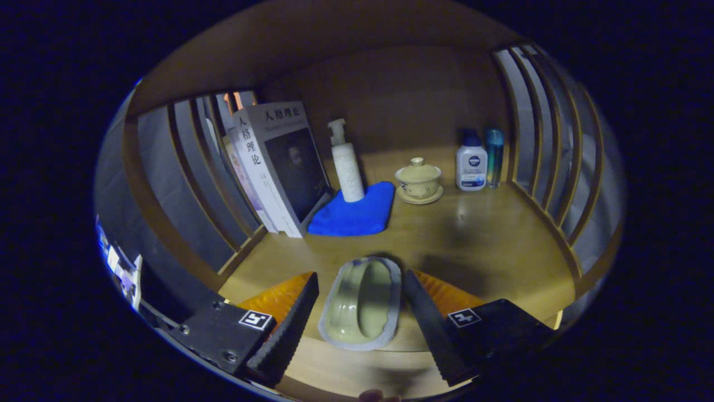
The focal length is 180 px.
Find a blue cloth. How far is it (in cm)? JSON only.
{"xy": [346, 218], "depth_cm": 29.2}
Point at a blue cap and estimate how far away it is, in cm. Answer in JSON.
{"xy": [494, 135], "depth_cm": 24.3}
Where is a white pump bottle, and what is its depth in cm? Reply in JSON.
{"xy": [343, 151], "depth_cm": 31.3}
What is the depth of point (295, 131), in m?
0.288
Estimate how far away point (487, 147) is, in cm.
27.0
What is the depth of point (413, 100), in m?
0.269
